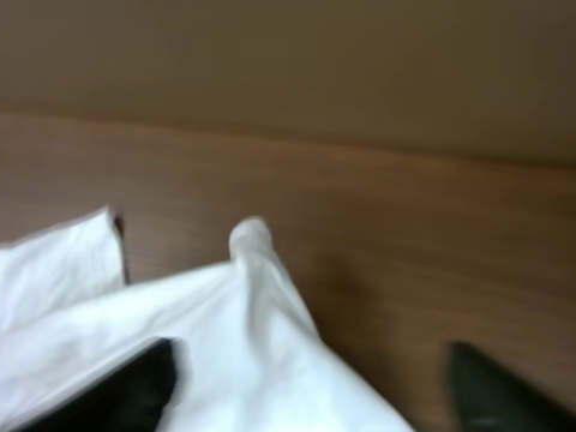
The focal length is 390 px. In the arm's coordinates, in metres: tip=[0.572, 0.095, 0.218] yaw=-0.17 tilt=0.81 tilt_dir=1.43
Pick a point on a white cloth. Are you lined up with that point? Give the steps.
White cloth: at (267, 382)
Where the gripper would land if lowered straight down: (322, 365)
Offset right in the picture ~ -0.044 m
Offset up in the picture ~ -0.013 m
Picture right, in the arm's axes = (cos(yaw), sin(yaw)) = (cos(-0.17), sin(-0.17)) = (0.986, -0.169)
Picture up, in the arm's axes = (-sin(yaw), cos(yaw)) = (0.169, 0.986)
Move = offset right * picture right + offset up * picture up = -0.044 * (0.986, -0.169) + (-0.013) * (0.169, 0.986) = (-0.046, -0.005) m
Goal = tip + move = (0.572, 0.095) + (-0.046, -0.005) = (0.526, 0.090) m
Distance to move = sqrt((-0.046)**2 + (-0.005)**2) = 0.046 m
Lined up (within 0.02 m)? 0.046 >= 0.02, so no
